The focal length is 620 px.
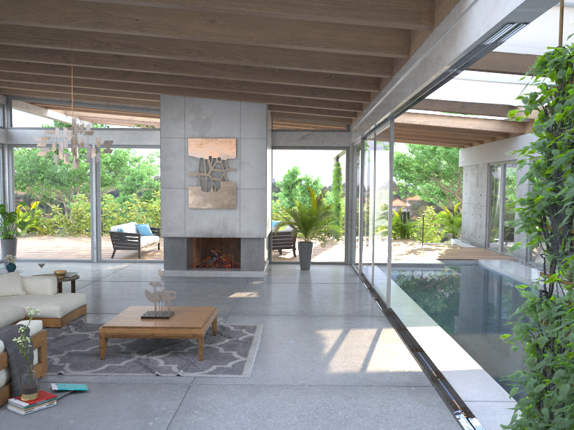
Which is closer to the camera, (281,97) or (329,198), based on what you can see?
(281,97)

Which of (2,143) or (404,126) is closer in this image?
(2,143)

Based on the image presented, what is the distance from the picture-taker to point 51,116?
1407 centimetres

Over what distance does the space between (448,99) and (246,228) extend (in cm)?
450

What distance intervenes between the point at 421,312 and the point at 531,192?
606 cm

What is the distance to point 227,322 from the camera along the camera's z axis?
7952 millimetres

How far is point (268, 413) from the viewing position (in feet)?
15.6

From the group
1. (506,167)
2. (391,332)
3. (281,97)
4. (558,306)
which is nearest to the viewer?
(558,306)

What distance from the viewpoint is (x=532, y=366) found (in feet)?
9.39

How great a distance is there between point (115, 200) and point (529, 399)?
12.4 meters

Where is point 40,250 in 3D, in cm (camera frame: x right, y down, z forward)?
(-567, 81, 1422)

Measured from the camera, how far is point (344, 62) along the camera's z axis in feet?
25.2

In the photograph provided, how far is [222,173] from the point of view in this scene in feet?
39.0

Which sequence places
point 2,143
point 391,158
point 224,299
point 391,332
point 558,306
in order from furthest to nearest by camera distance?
1. point 2,143
2. point 224,299
3. point 391,158
4. point 391,332
5. point 558,306

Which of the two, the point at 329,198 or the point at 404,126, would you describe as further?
the point at 404,126

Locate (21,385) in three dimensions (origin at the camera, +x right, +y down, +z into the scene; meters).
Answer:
(-2.21, 1.42, 5.12)

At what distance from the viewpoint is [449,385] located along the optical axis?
213 inches

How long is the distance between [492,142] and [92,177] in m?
10.8

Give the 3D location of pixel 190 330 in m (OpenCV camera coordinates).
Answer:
(-0.96, 1.15, 6.12)

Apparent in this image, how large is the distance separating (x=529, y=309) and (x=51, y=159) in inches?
517

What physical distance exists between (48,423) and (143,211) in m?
9.86

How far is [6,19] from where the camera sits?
6.57 m

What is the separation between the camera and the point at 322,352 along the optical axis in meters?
6.53
